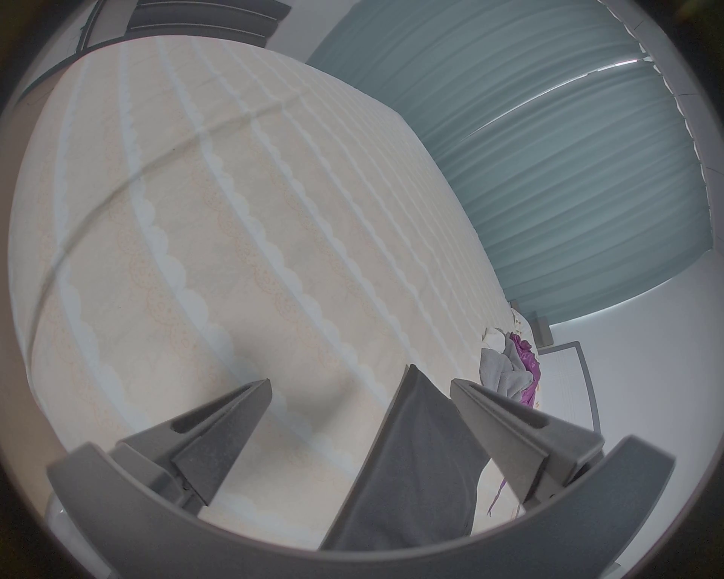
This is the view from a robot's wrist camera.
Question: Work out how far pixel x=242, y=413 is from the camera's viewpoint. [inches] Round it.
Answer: Somewhere near 3 inches.

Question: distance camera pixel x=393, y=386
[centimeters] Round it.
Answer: Depth: 21 centimeters.

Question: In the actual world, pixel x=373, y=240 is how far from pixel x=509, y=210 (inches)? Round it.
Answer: It's about 57 inches.

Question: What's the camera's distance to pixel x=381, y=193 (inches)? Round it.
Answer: Approximately 13 inches.

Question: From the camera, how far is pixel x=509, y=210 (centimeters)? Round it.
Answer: It's roughly 113 centimeters from the lens.

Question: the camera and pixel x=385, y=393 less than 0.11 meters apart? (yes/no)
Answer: No.

